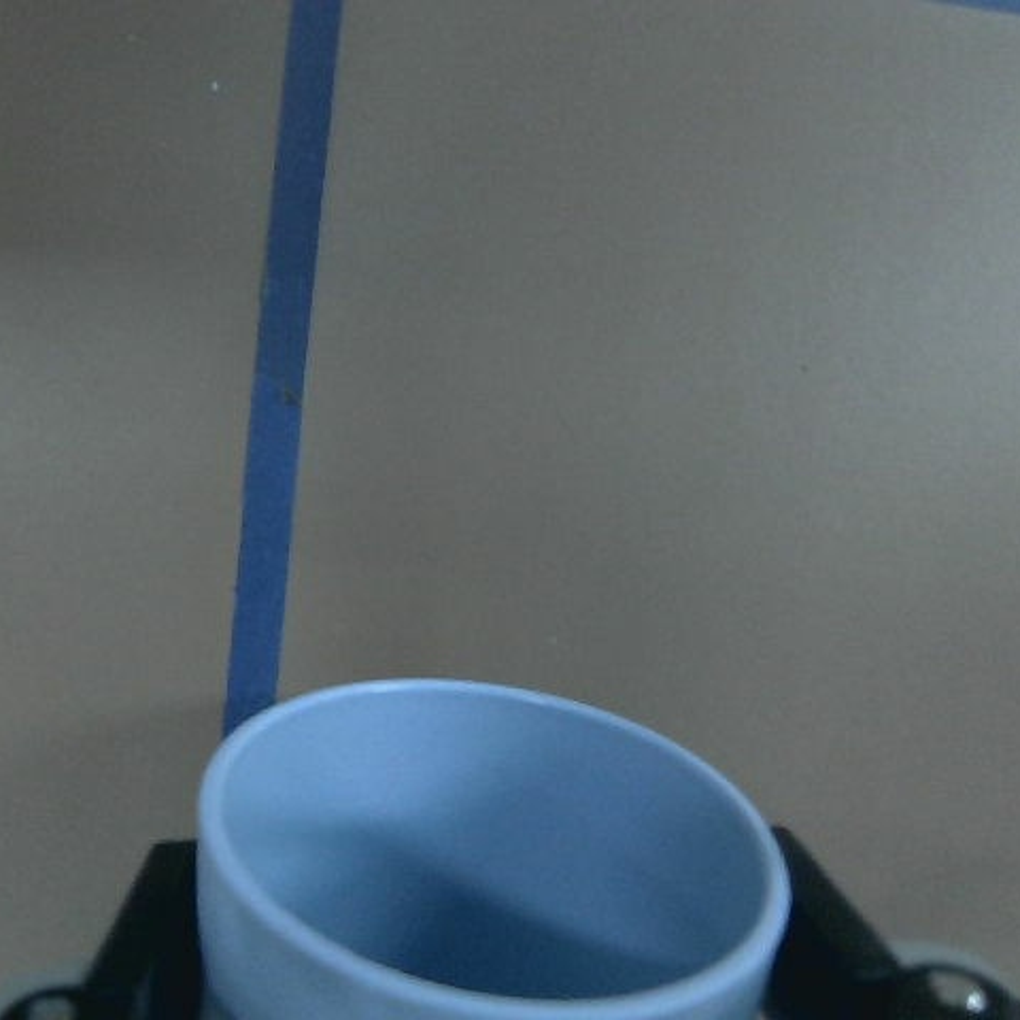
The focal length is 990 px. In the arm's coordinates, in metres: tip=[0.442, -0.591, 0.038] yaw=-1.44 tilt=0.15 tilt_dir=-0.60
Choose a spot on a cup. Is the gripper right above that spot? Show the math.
Cup: at (426, 848)
Where the gripper would land: (463, 866)
Error right in the picture: about -0.006 m
Error up in the picture: about 0.003 m
Picture right, in the arm's axes = (cos(yaw), sin(yaw)) = (cos(-1.44), sin(-1.44)) = (0.130, -0.991)
Picture up, in the arm's axes = (-sin(yaw), cos(yaw)) = (0.991, 0.130)
Move = error right * picture right + error up * picture up = -0.006 * (0.130, -0.991) + 0.003 * (0.991, 0.130) = (0.002, 0.006) m
Target = tip + move = (0.442, -0.591) + (0.002, 0.006) = (0.444, -0.585) m
Length of the move = sqrt(0.002^2 + 0.006^2) = 0.006 m
Lined up (within 0.02 m)? 0.006 < 0.02, so yes
